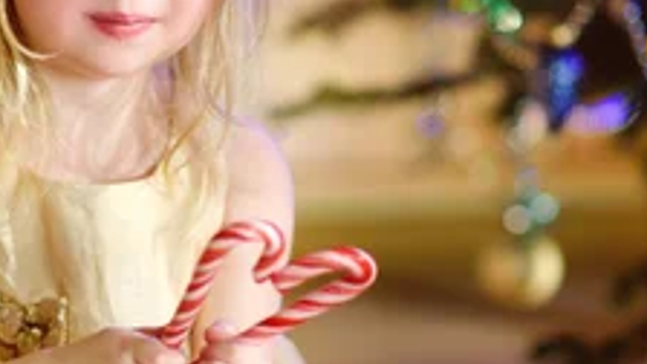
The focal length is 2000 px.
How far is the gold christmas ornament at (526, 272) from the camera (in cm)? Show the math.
Edge pixels: (476, 272), (566, 272)
Physical size ~ 13.5 cm
Size in the image = 566 - 476 = 90 px
Depth = focal length * physical size / size in the image = 2000 * 13.5 / 90 = 300.0 cm
